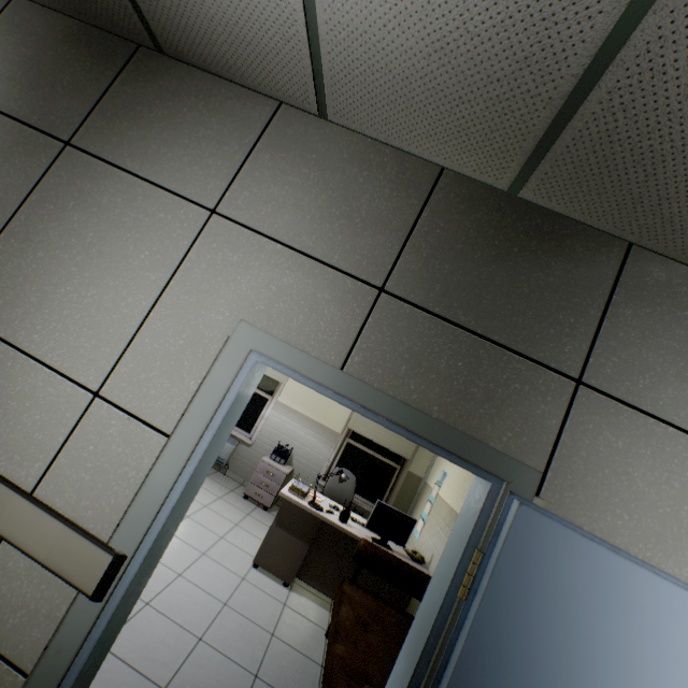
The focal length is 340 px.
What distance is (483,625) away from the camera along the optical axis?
3.91ft

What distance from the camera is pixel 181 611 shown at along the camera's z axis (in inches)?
110

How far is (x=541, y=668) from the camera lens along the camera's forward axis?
114cm

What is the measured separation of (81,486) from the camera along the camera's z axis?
4.77ft

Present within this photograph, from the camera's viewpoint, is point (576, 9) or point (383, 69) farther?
point (383, 69)

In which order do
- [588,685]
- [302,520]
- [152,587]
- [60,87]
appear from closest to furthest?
[588,685]
[60,87]
[152,587]
[302,520]

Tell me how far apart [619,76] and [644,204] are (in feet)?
1.78

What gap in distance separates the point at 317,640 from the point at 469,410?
128 inches

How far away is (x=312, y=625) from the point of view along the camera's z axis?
3.46 meters

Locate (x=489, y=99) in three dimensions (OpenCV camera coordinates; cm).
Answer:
(53, -90, 126)

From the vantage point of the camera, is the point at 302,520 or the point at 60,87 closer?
the point at 60,87

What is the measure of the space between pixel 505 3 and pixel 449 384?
49.2 inches

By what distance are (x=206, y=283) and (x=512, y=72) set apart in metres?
1.43

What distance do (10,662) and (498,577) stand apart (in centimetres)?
189

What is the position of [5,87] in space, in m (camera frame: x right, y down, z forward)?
(-1.88, -1.42, 1.91)

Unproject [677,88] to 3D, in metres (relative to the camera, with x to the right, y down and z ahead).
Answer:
(0.95, -0.73, 0.98)

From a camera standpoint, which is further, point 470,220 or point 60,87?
point 60,87

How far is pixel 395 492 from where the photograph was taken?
6.03 meters

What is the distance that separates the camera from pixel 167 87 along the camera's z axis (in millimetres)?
1858

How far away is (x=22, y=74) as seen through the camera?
6.31 ft

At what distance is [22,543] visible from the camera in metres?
1.37

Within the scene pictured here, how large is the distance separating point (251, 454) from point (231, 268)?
5369 mm

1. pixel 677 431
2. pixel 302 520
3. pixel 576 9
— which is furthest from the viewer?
pixel 302 520
